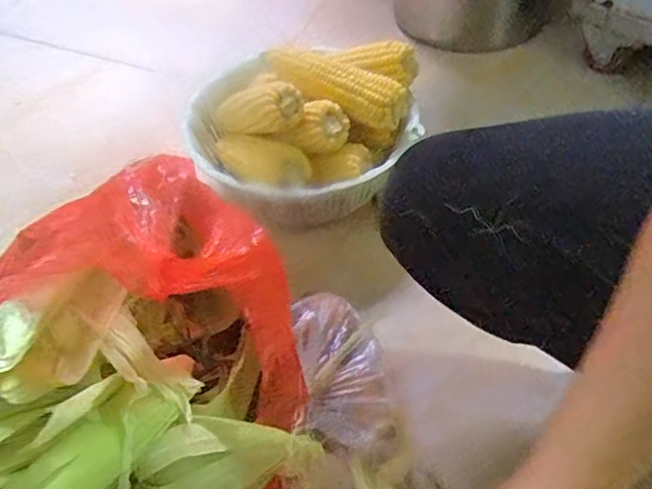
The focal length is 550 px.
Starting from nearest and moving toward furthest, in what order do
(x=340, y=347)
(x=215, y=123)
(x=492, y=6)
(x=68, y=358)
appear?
(x=68, y=358), (x=340, y=347), (x=215, y=123), (x=492, y=6)

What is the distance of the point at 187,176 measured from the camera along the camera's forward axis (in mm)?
393

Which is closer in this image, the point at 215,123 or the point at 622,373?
the point at 622,373

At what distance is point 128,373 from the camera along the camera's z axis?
35.7cm

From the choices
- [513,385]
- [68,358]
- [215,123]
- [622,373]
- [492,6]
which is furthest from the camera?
[492,6]

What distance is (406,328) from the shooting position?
631mm

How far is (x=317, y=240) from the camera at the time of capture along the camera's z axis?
0.73 metres

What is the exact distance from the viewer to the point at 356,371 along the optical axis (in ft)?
1.70

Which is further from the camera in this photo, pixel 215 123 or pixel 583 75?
pixel 583 75

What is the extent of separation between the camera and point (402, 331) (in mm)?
627

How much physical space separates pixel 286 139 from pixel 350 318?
21.8 cm

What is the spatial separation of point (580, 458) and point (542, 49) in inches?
37.31

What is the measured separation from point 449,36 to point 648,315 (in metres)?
0.84

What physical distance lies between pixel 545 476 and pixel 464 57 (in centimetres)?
89.5

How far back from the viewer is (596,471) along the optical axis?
27.1 cm

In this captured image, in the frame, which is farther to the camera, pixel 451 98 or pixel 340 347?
pixel 451 98

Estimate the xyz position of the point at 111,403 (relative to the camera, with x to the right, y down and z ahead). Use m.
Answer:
(-0.137, 0.102, 0.360)

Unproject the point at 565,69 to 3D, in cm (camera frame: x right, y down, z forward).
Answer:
(46.4, -33.8, 105.7)

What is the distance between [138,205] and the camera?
34.8 cm

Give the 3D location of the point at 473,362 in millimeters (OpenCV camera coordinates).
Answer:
(167, 133, 622)

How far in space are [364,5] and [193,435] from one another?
1159 millimetres

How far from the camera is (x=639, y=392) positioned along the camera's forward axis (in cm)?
27.3

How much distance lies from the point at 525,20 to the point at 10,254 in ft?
3.02
